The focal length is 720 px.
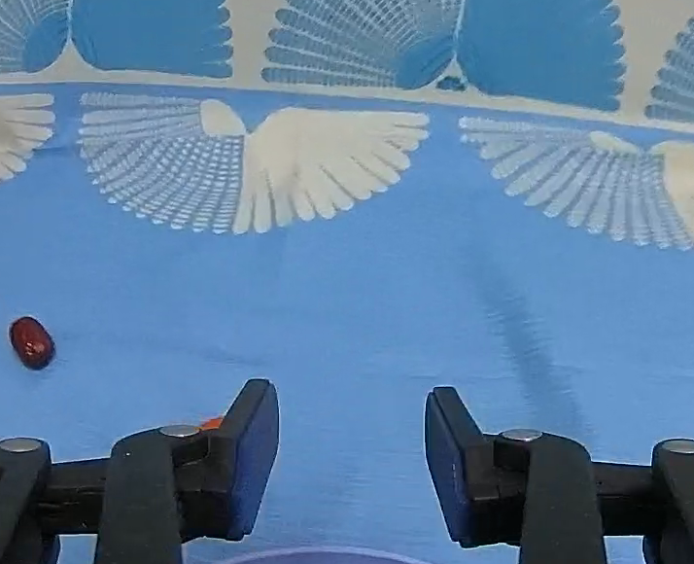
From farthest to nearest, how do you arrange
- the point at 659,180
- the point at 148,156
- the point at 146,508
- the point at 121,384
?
the point at 148,156 → the point at 659,180 → the point at 121,384 → the point at 146,508

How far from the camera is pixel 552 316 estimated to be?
1.284ft

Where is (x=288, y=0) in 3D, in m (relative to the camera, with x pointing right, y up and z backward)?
(-0.045, 0.210, -0.515)

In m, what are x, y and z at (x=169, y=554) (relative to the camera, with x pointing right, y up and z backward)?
(-0.018, -0.028, -0.069)

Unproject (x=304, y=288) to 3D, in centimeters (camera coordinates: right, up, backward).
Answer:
(-2.4, -0.4, -42.0)

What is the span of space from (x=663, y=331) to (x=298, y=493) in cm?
21.6

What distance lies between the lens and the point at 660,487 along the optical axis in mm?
85

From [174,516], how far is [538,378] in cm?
30.5

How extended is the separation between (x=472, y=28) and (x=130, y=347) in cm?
33.6

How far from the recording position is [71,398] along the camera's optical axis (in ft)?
1.177

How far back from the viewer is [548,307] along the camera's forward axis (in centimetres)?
39.7

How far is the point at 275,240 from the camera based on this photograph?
0.453 m

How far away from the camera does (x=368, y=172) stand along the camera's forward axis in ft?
1.644

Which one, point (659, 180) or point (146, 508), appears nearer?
point (146, 508)

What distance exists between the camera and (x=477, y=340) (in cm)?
38.1

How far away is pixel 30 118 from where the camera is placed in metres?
0.555

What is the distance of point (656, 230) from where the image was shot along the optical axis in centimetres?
44.5

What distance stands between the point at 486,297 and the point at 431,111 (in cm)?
19.7

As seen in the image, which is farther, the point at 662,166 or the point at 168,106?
the point at 168,106

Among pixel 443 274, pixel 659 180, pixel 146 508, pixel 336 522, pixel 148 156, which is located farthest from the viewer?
pixel 148 156

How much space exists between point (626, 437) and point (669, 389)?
4.2 centimetres

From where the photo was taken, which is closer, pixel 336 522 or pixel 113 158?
pixel 336 522

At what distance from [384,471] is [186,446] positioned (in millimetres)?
236
